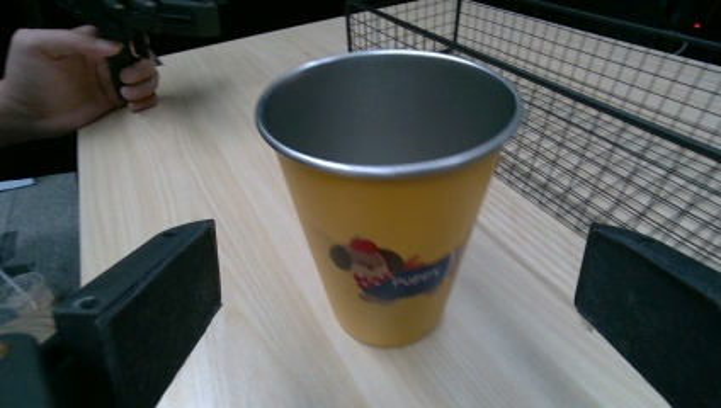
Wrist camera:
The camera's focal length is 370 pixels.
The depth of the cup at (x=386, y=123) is 16.9 cm.
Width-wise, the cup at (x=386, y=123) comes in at 7.2 cm.
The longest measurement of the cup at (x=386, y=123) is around 10.0 cm.
